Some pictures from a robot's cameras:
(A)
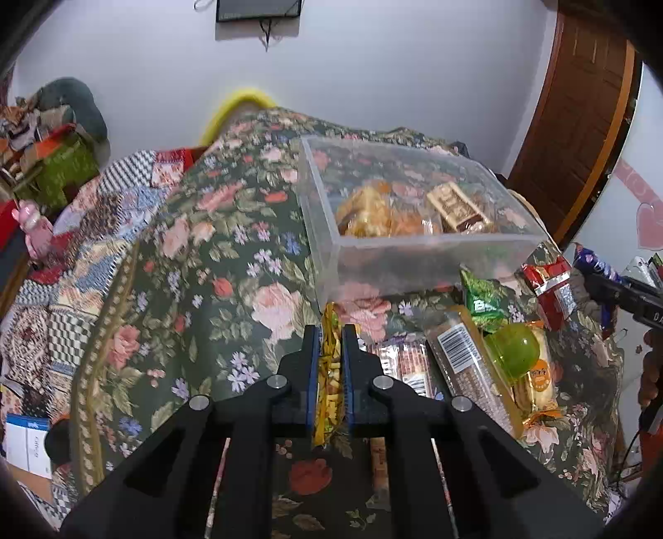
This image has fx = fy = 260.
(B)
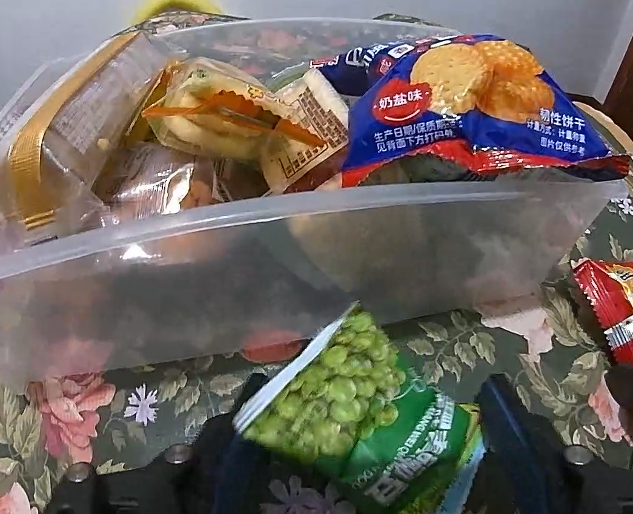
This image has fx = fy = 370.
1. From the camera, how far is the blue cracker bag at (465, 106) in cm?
8.6 cm
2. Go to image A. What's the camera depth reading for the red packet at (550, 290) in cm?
22.9 cm
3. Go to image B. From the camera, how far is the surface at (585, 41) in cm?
130.0 cm
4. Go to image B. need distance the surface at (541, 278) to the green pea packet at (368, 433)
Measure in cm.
10.7 cm
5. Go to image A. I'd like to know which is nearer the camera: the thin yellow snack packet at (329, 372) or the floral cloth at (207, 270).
the thin yellow snack packet
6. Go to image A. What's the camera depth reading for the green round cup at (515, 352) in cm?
14.2 cm
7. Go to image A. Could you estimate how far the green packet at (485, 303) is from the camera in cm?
18.8 cm
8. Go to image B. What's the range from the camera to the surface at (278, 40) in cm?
18.1 cm
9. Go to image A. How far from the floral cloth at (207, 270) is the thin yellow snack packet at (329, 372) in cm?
16.0 cm
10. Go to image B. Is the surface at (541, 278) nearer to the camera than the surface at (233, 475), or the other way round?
the surface at (233, 475)
